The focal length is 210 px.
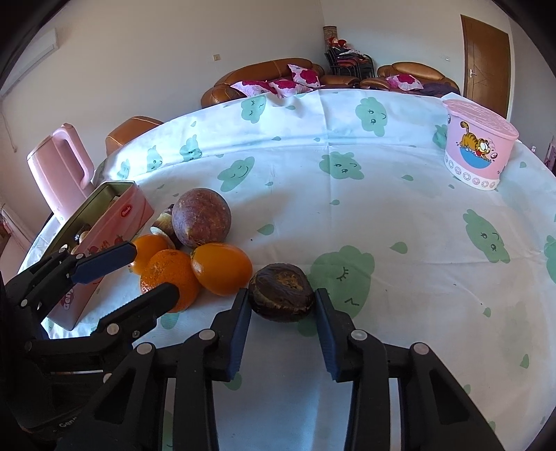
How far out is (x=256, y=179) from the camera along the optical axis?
228mm

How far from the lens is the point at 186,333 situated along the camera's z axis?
125 millimetres

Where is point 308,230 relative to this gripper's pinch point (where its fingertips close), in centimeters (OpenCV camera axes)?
(2.0, -4.3, 3.5)

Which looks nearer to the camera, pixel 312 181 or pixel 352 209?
pixel 352 209

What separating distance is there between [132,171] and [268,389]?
446mm

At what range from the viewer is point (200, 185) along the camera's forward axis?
0.249 meters

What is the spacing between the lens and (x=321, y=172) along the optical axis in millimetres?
214

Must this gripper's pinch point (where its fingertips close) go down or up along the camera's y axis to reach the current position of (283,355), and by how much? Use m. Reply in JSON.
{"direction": "down", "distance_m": 0.029}

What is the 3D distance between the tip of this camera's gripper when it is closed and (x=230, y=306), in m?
0.036

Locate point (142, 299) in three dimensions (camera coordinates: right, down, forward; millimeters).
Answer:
(-72, 32, 92)

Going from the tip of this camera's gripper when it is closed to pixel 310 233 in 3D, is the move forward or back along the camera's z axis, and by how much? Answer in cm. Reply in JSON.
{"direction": "forward", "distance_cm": 3.3}

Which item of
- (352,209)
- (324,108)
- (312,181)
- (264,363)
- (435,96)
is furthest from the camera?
(435,96)

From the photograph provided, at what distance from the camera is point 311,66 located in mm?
2418

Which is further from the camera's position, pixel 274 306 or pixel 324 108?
pixel 324 108

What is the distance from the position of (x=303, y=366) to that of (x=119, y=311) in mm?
101

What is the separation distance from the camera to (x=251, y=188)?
21.9 centimetres

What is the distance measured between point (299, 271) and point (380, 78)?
350.9 centimetres

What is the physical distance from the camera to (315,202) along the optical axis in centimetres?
18.5

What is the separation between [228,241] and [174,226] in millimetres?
47

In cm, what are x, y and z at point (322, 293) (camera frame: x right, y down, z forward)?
(2.2, 2.9, 10.9)

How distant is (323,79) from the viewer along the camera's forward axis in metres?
2.424

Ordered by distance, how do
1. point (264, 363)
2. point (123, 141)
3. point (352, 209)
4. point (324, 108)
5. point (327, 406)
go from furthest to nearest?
point (123, 141)
point (324, 108)
point (352, 209)
point (264, 363)
point (327, 406)

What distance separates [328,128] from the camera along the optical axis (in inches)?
9.91

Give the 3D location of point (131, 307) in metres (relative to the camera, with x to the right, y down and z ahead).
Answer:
(-0.075, 0.035, 0.084)

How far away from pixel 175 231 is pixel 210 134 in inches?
8.52

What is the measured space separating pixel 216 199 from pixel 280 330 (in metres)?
0.103

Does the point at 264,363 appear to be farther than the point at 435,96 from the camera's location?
No
